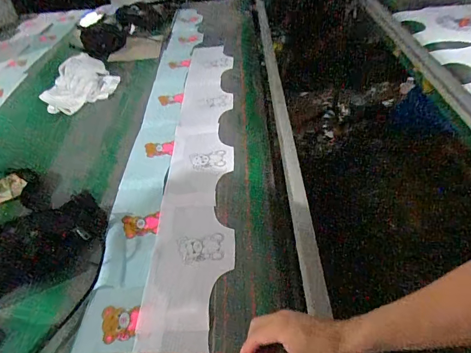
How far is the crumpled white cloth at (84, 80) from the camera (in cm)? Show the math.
Endpoints: (99, 59), (52, 114)
Real size ≈ 23.1 cm
Size in the image = sqrt((99 - 52)^2 + (114 - 59)^2) = 72 px
Focal length ≈ 350 px
Depth = focal length * real size / size in the image = 350 * 23.1 / 72 = 112.3 cm
